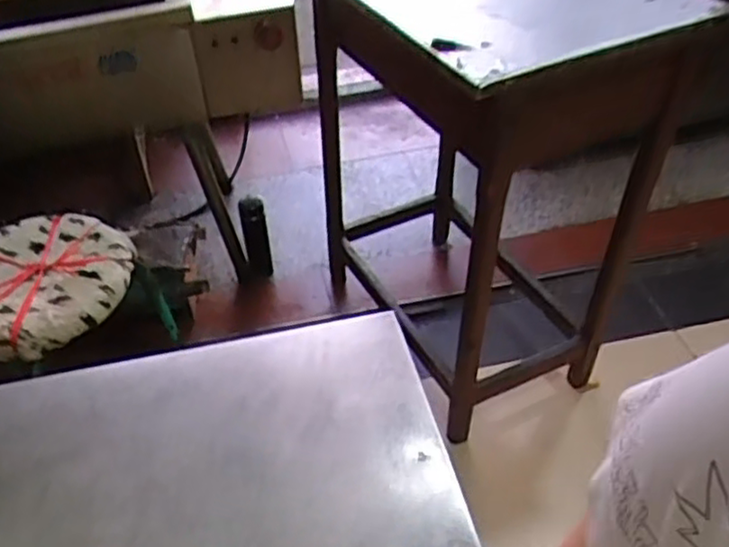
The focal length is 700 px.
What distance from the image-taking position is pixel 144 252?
1.645 m

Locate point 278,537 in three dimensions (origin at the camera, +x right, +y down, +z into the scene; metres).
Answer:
(-0.079, 0.243, 0.621)

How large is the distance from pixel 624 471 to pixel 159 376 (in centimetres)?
58.8

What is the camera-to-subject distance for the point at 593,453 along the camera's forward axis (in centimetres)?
147.3

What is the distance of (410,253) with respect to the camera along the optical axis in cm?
179.8

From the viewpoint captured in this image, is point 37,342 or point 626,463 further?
point 37,342

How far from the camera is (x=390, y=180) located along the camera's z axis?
6.366 feet

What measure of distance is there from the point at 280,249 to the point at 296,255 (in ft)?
0.145

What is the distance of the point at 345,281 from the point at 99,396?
0.964m

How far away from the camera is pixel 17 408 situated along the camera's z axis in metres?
0.753

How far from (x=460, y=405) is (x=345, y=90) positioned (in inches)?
43.88

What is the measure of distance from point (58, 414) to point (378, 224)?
41.47 inches

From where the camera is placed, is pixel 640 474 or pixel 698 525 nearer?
pixel 698 525

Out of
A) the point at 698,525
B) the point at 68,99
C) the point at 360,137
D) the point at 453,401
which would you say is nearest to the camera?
the point at 698,525

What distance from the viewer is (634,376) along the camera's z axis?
1.544 m

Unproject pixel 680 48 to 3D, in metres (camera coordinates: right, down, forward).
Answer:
(0.411, -0.292, 0.984)

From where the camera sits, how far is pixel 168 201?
6.690ft

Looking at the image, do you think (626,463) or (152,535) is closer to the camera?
(626,463)

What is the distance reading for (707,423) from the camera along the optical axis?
0.910 ft

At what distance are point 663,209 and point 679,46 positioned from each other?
0.883 meters

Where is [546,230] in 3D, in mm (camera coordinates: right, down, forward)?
(449, -104, 1805)

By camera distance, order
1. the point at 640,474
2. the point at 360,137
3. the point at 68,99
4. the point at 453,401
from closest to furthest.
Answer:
the point at 640,474 → the point at 453,401 → the point at 68,99 → the point at 360,137

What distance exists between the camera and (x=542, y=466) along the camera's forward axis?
4.793 ft
